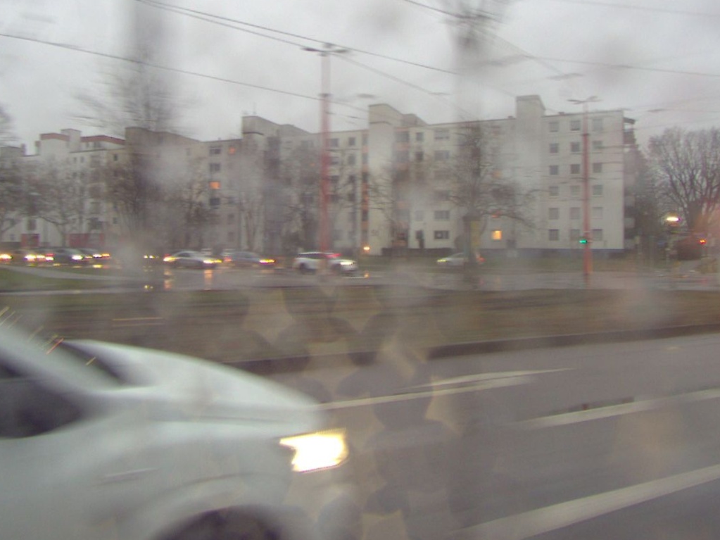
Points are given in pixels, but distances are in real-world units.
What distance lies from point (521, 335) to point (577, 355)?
1.41 meters

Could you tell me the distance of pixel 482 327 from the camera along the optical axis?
11131mm

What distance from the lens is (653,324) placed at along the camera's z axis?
12.9 metres

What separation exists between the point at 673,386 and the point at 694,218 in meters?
63.3

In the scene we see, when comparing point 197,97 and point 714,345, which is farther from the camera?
point 197,97

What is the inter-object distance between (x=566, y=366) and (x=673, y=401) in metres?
1.59

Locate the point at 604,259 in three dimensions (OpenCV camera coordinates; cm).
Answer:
(2633, -121, 8042)

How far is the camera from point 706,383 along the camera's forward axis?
8.19 metres

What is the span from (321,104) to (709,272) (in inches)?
807

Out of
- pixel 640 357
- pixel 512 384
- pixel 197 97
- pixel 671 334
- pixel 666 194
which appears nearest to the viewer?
pixel 512 384

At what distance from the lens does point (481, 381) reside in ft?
25.7

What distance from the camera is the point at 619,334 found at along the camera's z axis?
12107 millimetres

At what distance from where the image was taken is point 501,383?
7838 mm

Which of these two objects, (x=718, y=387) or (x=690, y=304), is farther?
(x=690, y=304)

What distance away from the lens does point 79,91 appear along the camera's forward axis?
1951 cm

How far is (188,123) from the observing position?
69.0ft

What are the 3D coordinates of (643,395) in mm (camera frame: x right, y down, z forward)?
(2790, 1195, 7440)

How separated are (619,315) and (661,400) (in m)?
6.41

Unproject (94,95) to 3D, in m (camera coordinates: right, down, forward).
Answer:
(-8.31, -5.26, 20.65)

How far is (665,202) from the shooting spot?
112 ft

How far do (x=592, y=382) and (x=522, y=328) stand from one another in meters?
3.32

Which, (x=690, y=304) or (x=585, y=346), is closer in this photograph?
(x=585, y=346)

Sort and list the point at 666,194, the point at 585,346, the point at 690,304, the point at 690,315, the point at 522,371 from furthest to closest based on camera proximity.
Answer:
the point at 666,194 > the point at 690,304 > the point at 690,315 > the point at 585,346 > the point at 522,371
